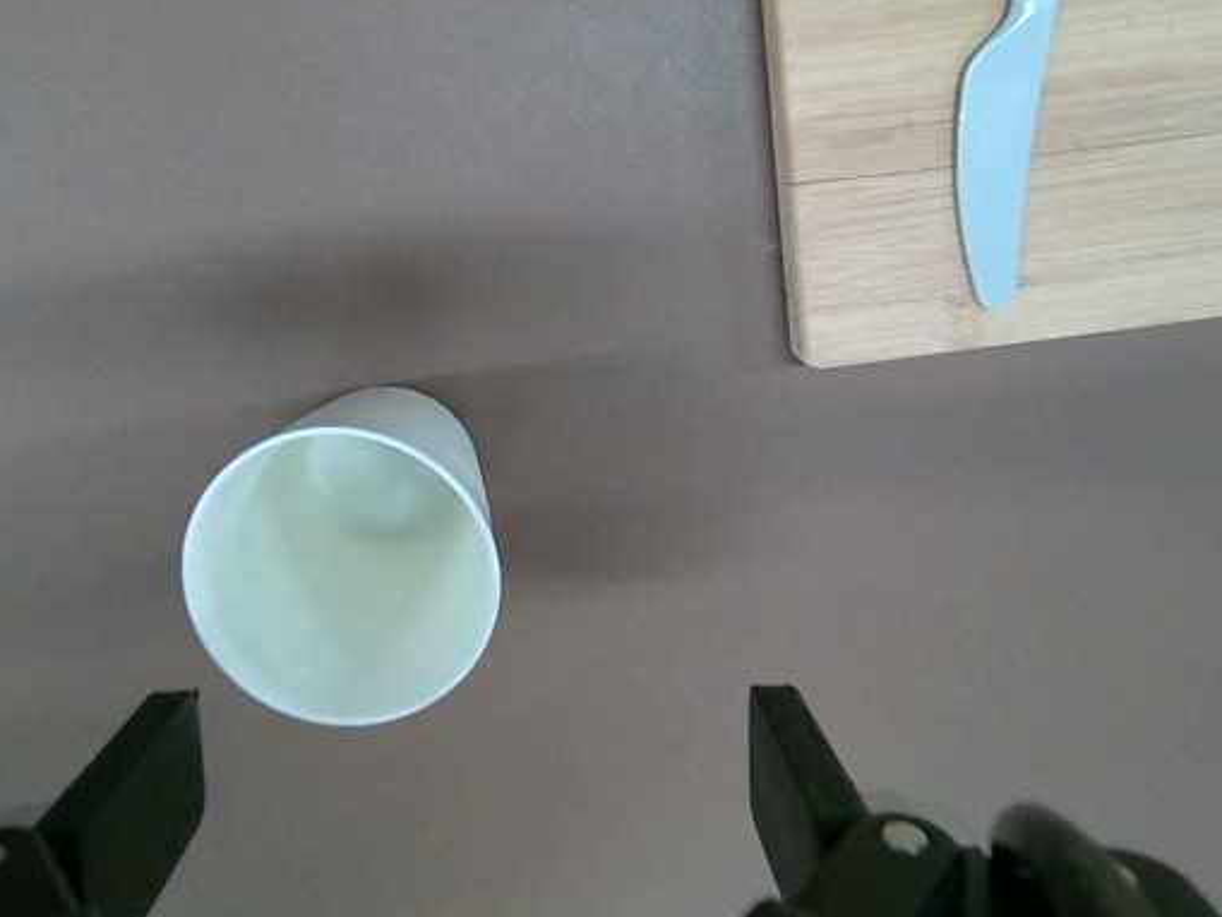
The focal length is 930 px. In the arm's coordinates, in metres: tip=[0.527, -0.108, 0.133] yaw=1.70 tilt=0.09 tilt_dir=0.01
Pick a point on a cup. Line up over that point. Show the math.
Cup: pixel (342, 558)
Spot straight below the gripper: (502, 461)
Offset right in the image ≈ -0.050 m
Offset up in the image ≈ -0.025 m
Image right, in the arm's axes = (cos(yaw), sin(yaw)) = (cos(1.70), sin(1.70)) = (-0.129, 0.992)
Image up, in the arm's axes = (-sin(yaw), cos(yaw)) = (-0.992, -0.129)
Move = offset right · image right + offset up · image up = -0.050 · (-0.129, 0.992) + (-0.025) · (-0.992, -0.129) = (0.031, -0.046) m
New position = tip + move = (0.527, -0.108) + (0.031, -0.046) = (0.558, -0.154) m
Length of the move = √(0.031² + (-0.046)²) = 0.055 m
Already lined up (within 0.02 m)? 0.055 ≥ 0.02, so no
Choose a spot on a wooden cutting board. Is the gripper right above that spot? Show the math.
Wooden cutting board: pixel (1163, 205)
Spot straight below the gripper: (502, 461)
Offset right in the image ≈ 0.194 m
Offset up in the image ≈ 0.080 m
Image right, in the arm's axes = (cos(yaw), sin(yaw)) = (cos(1.70), sin(1.70)) = (-0.129, 0.992)
Image up, in the arm's axes = (-sin(yaw), cos(yaw)) = (-0.992, -0.129)
Move = offset right · image right + offset up · image up = 0.194 · (-0.129, 0.992) + 0.080 · (-0.992, -0.129) = (-0.104, 0.182) m
New position = tip + move = (0.527, -0.108) + (-0.104, 0.182) = (0.423, 0.074) m
Length of the move = √((-0.104)² + 0.182²) = 0.210 m
Lined up (within 0.02 m)? 0.210 ≥ 0.02, so no
